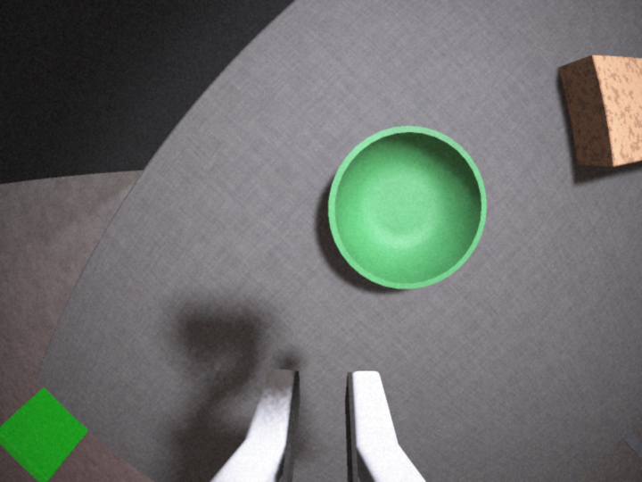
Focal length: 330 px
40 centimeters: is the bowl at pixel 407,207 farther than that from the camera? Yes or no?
no

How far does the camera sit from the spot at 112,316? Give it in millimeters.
207 millimeters

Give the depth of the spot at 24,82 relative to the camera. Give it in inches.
10.9 inches

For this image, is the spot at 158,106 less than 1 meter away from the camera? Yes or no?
yes

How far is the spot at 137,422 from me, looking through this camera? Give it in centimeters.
23.0 centimeters

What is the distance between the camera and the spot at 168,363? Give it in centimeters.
21.3 centimeters

